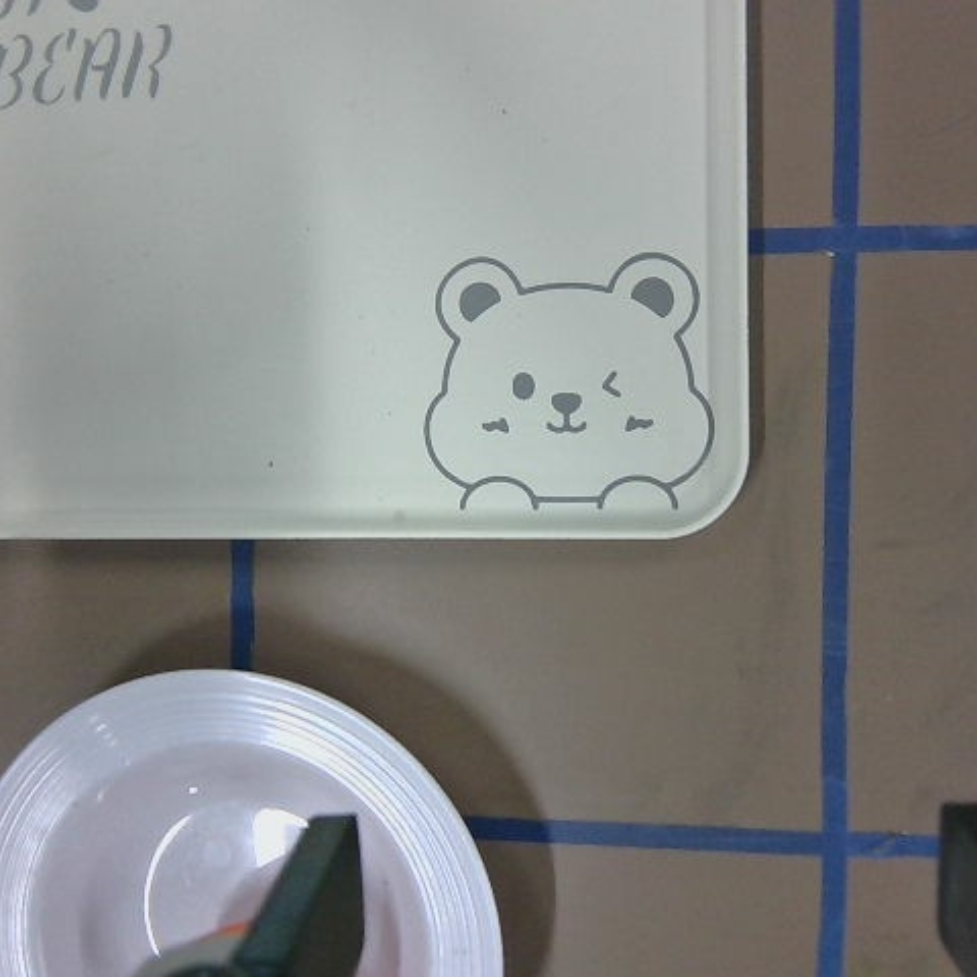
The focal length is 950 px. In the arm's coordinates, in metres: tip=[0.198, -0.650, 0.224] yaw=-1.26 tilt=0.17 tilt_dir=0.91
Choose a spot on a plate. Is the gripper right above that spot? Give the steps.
Plate: at (137, 833)
Spot straight below the gripper: (659, 646)
Offset right in the picture: about -0.215 m
Offset up in the picture: about -0.074 m
Picture right, in the arm's axes = (cos(yaw), sin(yaw)) = (cos(-1.26), sin(-1.26)) = (0.306, -0.952)
Picture up, in the arm's axes = (-sin(yaw), cos(yaw)) = (0.952, 0.306)
Move = offset right * picture right + offset up * picture up = -0.215 * (0.306, -0.952) + (-0.074) * (0.952, 0.306) = (-0.136, 0.182) m
Goal = tip + move = (0.198, -0.650) + (-0.136, 0.182) = (0.062, -0.468) m
Distance to move = sqrt((-0.136)^2 + 0.182^2) = 0.227 m
Lined up (within 0.02 m)? 0.227 >= 0.02, so no
